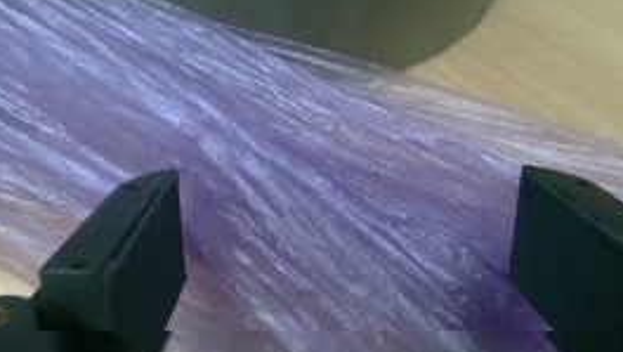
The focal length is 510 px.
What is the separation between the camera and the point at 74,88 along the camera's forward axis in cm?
13.3

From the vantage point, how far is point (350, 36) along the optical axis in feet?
0.43

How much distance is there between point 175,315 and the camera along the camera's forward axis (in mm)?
96

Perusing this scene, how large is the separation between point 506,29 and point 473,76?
24 mm

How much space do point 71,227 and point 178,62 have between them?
0.05 m

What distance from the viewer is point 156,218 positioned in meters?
0.08

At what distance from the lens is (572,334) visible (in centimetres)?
7.9

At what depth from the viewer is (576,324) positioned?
0.08 meters

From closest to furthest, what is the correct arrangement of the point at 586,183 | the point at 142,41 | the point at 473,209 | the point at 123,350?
the point at 123,350, the point at 586,183, the point at 473,209, the point at 142,41

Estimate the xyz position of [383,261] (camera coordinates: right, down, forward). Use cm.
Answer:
(1.4, 1.6, 10.1)

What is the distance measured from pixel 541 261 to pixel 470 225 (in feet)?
0.07

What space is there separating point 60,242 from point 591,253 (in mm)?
94

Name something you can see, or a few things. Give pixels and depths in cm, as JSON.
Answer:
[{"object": "bag", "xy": [298, 150], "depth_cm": 11.8}]

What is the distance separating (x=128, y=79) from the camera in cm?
13.0

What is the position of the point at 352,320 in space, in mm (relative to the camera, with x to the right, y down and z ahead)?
(7, 26, 95)

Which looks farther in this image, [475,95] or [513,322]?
[475,95]

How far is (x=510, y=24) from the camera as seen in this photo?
6.35 inches

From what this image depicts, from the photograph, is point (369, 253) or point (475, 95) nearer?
point (369, 253)
